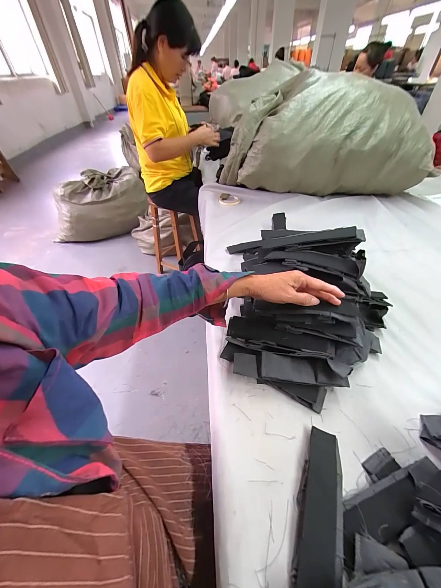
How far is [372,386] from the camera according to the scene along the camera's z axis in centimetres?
42.1

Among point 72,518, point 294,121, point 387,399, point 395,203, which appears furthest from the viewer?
point 395,203

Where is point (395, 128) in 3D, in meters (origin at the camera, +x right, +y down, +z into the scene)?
(0.657, -0.620, 0.878)

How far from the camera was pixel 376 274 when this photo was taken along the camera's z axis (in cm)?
64.9

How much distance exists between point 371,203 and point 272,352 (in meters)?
0.897

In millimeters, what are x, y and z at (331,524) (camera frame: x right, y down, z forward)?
(135, 284, 280)

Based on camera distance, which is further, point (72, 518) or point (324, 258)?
point (324, 258)

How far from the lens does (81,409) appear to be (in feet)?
0.625

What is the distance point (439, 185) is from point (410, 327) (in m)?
1.081

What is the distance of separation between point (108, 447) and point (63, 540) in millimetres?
64

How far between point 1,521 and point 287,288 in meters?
0.364

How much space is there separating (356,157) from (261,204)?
39.7 cm

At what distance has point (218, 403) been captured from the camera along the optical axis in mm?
410

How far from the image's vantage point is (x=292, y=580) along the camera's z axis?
0.256m

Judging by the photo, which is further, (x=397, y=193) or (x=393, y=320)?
(x=397, y=193)

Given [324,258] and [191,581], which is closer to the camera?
[191,581]

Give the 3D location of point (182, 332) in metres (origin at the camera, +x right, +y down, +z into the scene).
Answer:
(-0.239, 0.239, 1.399)

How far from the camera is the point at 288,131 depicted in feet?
2.860

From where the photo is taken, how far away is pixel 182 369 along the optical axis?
1.247m

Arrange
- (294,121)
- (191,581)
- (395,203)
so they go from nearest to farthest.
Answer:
(191,581), (294,121), (395,203)

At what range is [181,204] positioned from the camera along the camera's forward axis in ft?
4.313

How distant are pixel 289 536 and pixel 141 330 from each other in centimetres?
32.2

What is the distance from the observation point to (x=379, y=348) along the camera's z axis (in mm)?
458
